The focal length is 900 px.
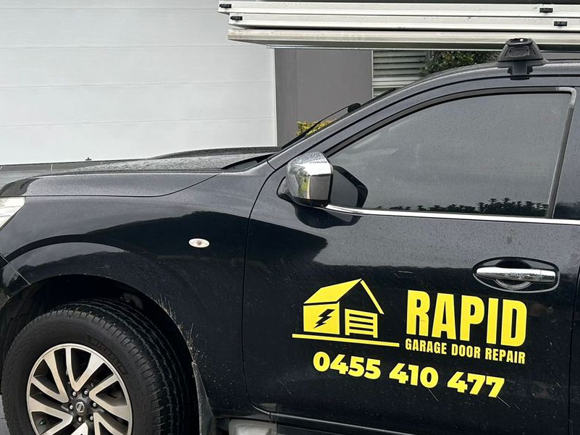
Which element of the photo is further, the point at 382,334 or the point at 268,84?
the point at 268,84

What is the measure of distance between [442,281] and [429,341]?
0.22 metres

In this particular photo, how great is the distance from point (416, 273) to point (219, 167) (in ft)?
3.43

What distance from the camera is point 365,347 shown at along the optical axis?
3.22 metres

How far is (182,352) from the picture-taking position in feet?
12.1

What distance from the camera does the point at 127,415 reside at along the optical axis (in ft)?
11.6

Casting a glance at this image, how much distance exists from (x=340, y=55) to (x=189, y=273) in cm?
861

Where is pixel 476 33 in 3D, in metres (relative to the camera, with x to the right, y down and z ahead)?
(0.77, -0.76, 3.69)

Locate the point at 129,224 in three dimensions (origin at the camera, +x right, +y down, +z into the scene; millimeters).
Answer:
(-627, 25, 3517)

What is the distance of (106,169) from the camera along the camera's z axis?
3.93 m

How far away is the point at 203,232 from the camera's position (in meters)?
3.43

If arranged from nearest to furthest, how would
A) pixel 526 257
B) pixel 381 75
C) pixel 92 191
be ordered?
pixel 526 257, pixel 92 191, pixel 381 75

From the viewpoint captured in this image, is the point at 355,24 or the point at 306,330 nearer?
the point at 306,330

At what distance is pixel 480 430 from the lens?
3.11 meters

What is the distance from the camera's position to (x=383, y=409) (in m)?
3.23

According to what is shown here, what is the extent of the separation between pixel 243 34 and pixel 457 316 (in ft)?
5.35

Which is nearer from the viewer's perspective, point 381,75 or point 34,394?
point 34,394

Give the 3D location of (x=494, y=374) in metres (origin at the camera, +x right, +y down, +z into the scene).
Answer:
(0.70, 0.53, 3.05)

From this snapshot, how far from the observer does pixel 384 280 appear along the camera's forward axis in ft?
10.3

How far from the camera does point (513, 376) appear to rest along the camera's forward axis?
3029mm

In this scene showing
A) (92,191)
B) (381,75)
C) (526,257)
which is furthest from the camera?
(381,75)

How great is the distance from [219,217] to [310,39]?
96 centimetres

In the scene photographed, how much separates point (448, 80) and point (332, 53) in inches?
338
